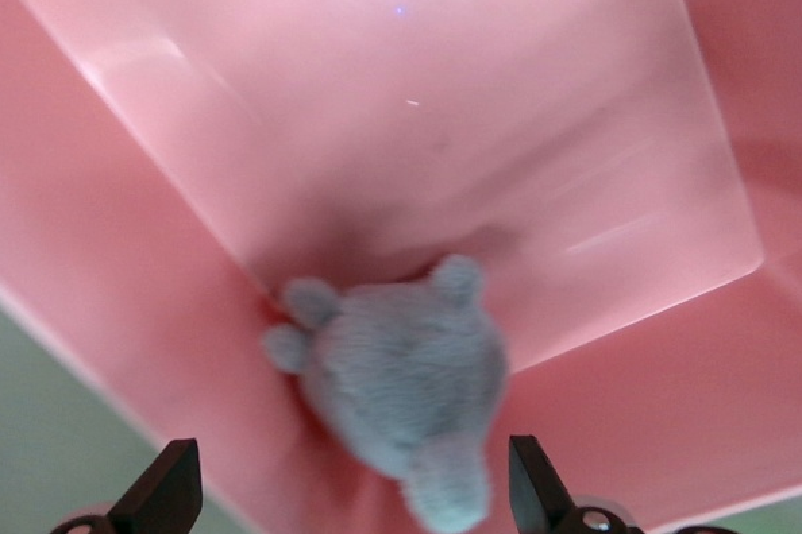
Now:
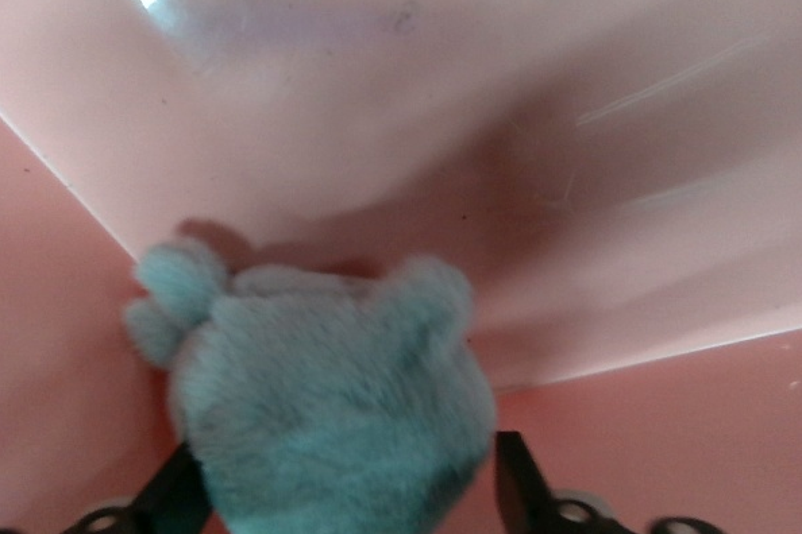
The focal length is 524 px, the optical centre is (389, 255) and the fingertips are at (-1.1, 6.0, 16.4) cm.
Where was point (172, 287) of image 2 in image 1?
[309, 298]
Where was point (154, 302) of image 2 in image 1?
[291, 318]
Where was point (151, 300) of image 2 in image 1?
[287, 319]
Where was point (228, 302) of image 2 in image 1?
[348, 299]
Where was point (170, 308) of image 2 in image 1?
[306, 315]
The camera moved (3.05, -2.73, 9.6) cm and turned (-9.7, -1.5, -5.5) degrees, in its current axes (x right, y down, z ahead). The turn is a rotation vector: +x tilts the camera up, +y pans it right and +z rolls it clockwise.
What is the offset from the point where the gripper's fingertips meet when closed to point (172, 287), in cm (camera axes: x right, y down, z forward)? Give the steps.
Same point in image 1: (309, 298)
Lens distortion: small
With the camera's turn undone = (309, 298) rotated by (9.7, 1.5, 5.5) degrees = (323, 202)
Disparity in x = 323 - 172 = 151 px
Pixels from centre = 323 - 389 = -66 px
Depth = (focal length × move right - pixels from centre × move ahead) / disparity = (524 × 3.05 - (-66) × 9.6) / 151 = (1598.2 - (-633.6)) / 151 = 2231.8 / 151 = 14.8 cm
Right of the camera = (x - centre x) × depth / focal length = (172 - 389) × 14.8 / 524 = -6.1 cm
Down from the camera = (y - centre y) × depth / focal length = (287 - 255) × 14.8 / 524 = 0.9 cm
From the fingertips = (right, down, depth) - fingertips = (-6.1, 0.9, 14.8) - (-1.1, 6.0, 16.4) = (-5.0, -5.1, -1.6) cm
Between the fingers? no
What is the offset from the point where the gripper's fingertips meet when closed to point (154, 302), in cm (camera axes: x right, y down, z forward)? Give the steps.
Same point in image 1: (291, 318)
Lens distortion: small
With the camera's turn undone = (291, 318) rotated by (9.7, 1.5, 5.5) degrees = (304, 220)
Disparity in x = 304 - 154 = 150 px
Pixels from centre = 304 - 389 = -85 px
Depth = (focal length × move right - pixels from centre × move ahead) / disparity = (524 × 3.05 - (-85) × 9.6) / 150 = (1598.2 - (-816)) / 150 = 2414.2 / 150 = 16.1 cm
Right of the camera = (x - centre x) × depth / focal length = (154 - 389) × 16.1 / 524 = -7.2 cm
Down from the camera = (y - centre y) × depth / focal length = (302 - 255) × 16.1 / 524 = 1.4 cm
From the fingertips = (right, down, depth) - fingertips = (-7.2, 1.4, 16.1) - (-1.1, 6.0, 16.4) = (-6.1, -4.6, -0.3) cm
Between the fingers? no
